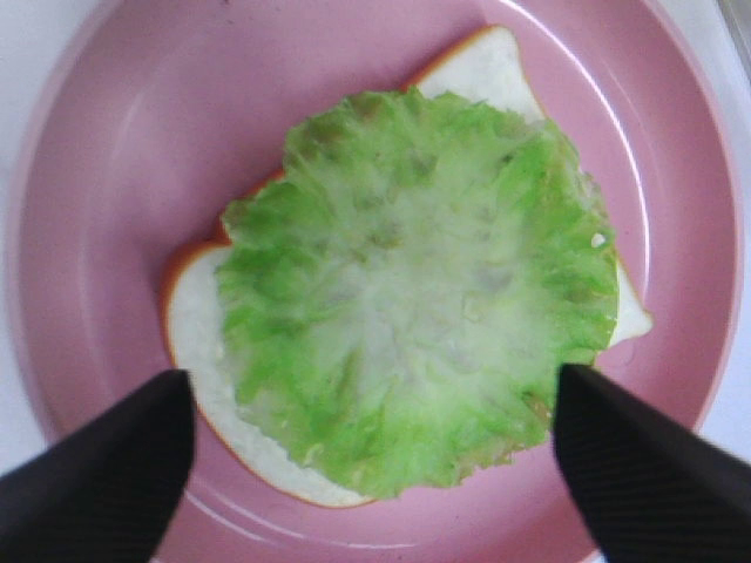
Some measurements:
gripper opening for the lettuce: 114 millimeters
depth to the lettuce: 163 millimeters
